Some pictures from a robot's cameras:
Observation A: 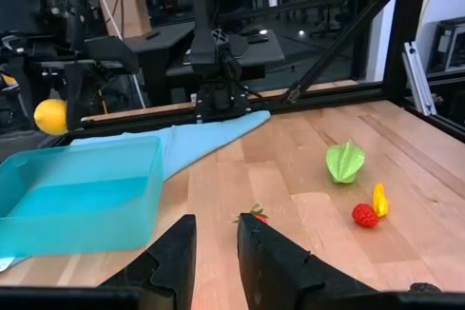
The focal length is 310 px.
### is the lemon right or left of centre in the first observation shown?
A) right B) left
B

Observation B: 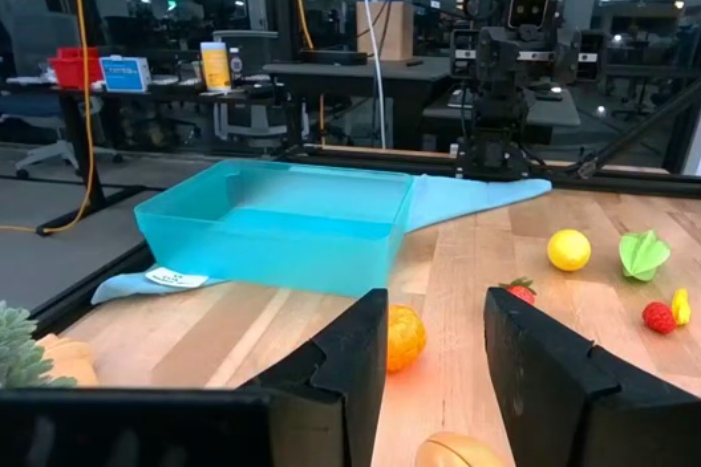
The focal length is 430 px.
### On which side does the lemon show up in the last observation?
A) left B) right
B

